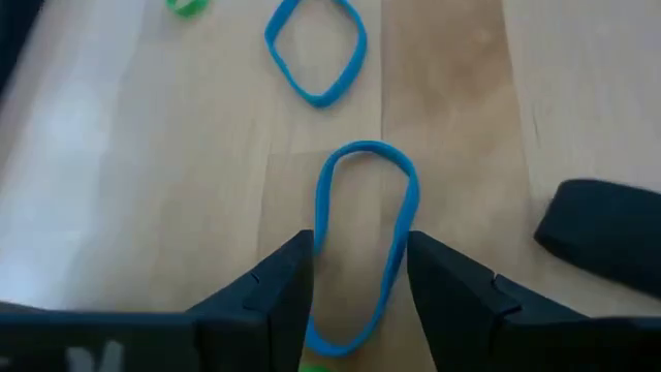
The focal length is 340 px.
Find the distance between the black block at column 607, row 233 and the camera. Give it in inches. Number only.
3.1

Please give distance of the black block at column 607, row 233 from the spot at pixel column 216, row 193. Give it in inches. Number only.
5.1

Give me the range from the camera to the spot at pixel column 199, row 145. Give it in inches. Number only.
5.9

